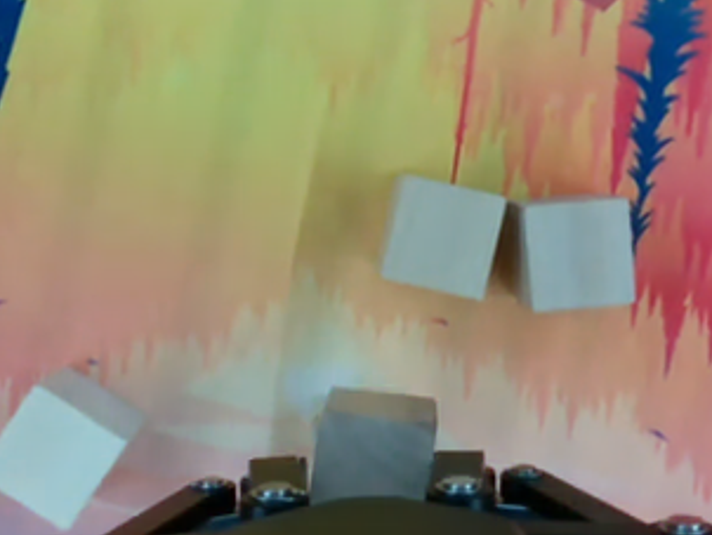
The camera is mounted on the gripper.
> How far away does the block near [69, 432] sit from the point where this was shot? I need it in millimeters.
The camera is 295 millimeters from the block near [69, 432].
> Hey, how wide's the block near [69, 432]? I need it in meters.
Approximately 0.030 meters.
